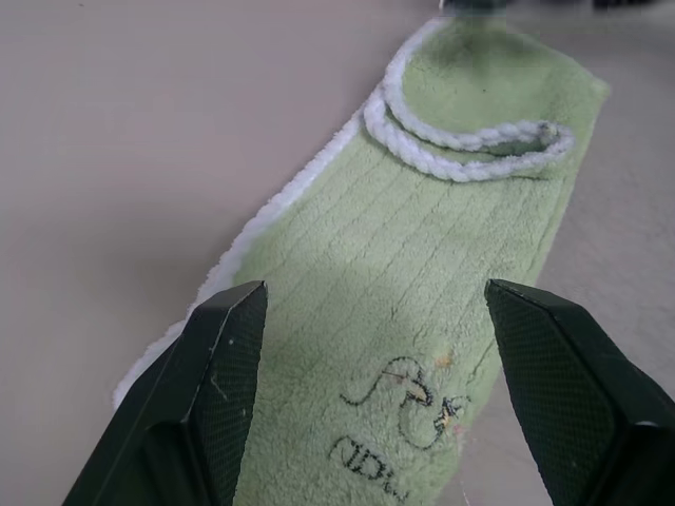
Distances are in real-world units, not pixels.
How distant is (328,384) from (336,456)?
0.88 inches

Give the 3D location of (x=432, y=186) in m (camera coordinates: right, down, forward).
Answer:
(0.044, -0.032, 0.194)

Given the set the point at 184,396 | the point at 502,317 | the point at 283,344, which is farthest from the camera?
the point at 283,344

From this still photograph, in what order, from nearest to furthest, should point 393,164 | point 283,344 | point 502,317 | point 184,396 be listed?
point 184,396 < point 502,317 < point 283,344 < point 393,164

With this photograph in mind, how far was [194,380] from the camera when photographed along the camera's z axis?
0.062 metres

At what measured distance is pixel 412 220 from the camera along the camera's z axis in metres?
0.183

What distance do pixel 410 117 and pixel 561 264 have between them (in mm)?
99

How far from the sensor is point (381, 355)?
145mm

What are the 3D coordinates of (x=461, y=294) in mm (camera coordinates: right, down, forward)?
(48, 16, 162)

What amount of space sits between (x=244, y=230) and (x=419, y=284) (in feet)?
0.239

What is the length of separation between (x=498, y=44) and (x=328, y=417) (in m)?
0.223

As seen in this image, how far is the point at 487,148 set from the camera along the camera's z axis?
0.202 m

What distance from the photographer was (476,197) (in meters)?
0.193

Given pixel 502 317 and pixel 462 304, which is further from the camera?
pixel 462 304

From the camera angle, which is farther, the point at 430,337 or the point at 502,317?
the point at 430,337

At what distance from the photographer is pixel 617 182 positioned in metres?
0.223

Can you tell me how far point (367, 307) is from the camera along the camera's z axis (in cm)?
15.6

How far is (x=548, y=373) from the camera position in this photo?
0.075m

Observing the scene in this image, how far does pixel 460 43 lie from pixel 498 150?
75 millimetres

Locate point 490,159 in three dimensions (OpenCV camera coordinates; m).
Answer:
(0.075, -0.046, 0.202)

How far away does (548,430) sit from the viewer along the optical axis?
0.075 meters

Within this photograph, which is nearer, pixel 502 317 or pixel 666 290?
pixel 502 317

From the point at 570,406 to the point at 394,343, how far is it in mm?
82
